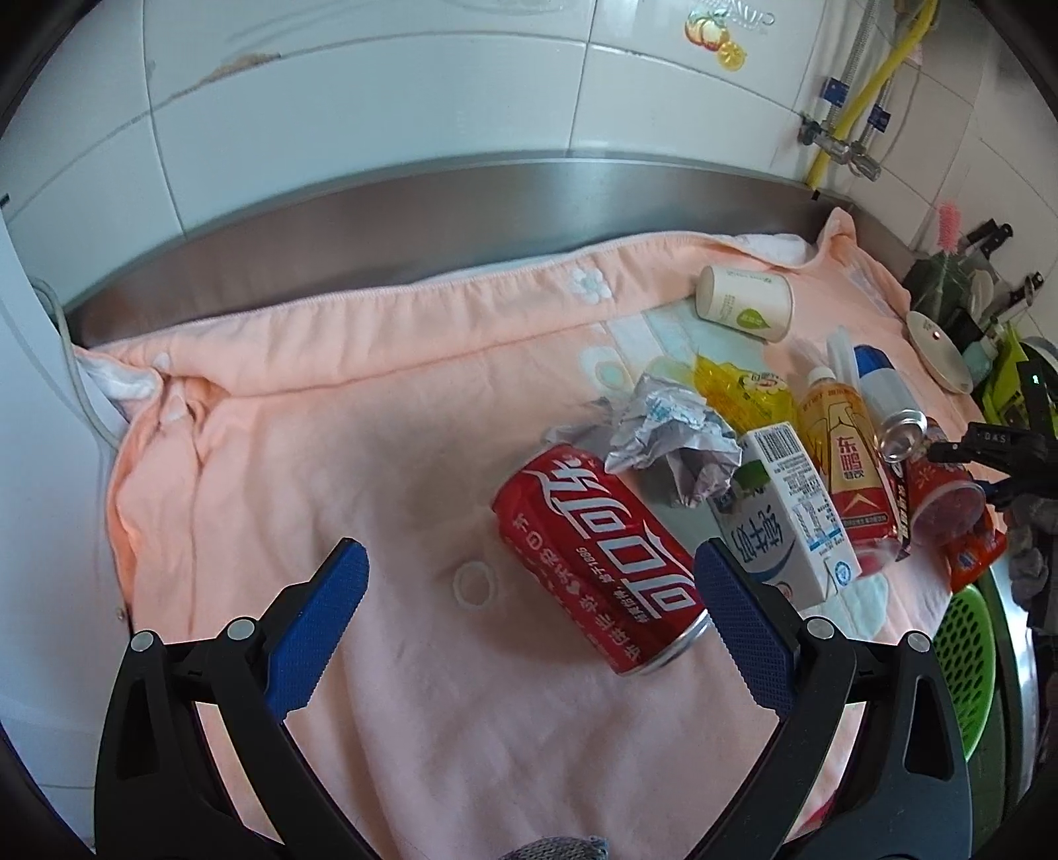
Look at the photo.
Q: Can you estimate how wide the red cola can at column 594, row 550 actually is? Report lengths in centimeters.
A: 5.7 centimeters
Q: Let me know the depth of the pink towel at column 330, row 464. Report lengths in centimeters.
A: 23.3 centimeters
Q: Find the distance between the red cola can at column 594, row 550 and the milk carton at column 785, row 517. Report lengths in centimeters.
A: 11.0 centimeters
